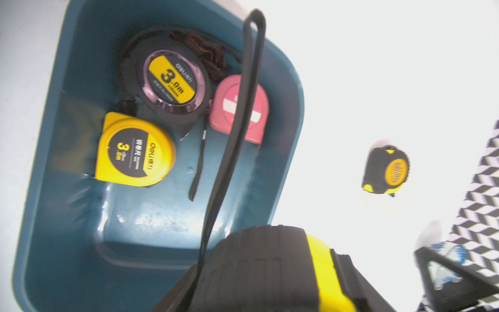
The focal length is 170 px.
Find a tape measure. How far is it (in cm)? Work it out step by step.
Position in the image: (387, 166)
Edges: (381, 193), (392, 146)
Size in the image = √((392 - 381)² + (193 - 146)²) = 48 px
Real size ≈ 7.7 cm
Distance from the camera = focal length · real size / size in the image = 170 · 7.7 / 48 = 27.3 cm
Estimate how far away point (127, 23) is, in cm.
12.6
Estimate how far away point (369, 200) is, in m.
0.338
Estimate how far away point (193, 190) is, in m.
0.208
